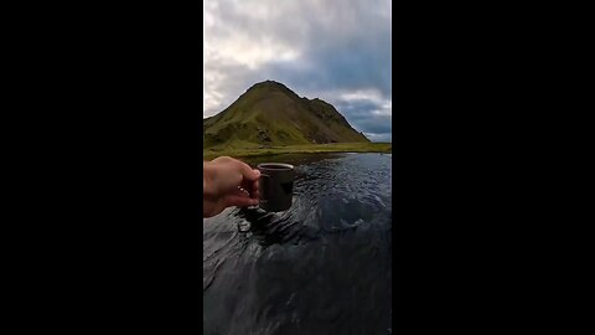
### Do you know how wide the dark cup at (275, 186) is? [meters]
~0.066 meters.

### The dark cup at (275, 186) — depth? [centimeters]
~70.0 centimeters.

